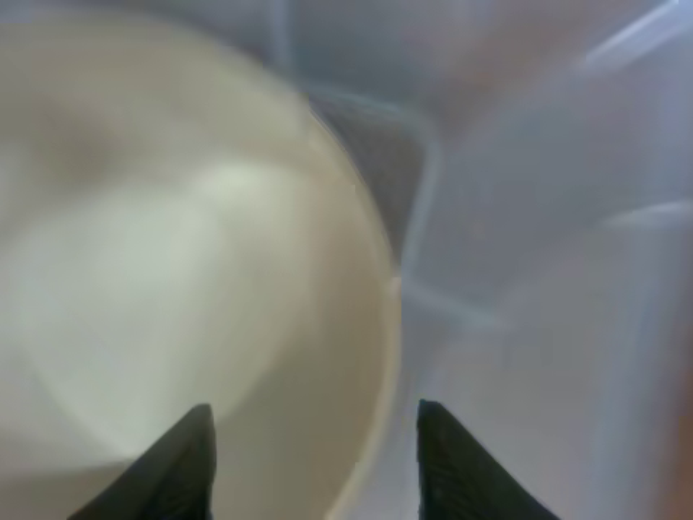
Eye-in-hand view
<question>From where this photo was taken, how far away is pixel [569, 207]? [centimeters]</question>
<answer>23.5 centimeters.</answer>
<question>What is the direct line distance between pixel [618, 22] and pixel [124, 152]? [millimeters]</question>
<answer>247 millimeters.</answer>
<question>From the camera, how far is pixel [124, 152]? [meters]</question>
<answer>0.200 meters.</answer>
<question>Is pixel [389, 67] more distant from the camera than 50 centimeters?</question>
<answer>No.</answer>
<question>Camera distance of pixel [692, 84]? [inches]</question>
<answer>9.7 inches.</answer>
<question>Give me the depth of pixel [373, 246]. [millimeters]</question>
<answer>217 millimeters.</answer>
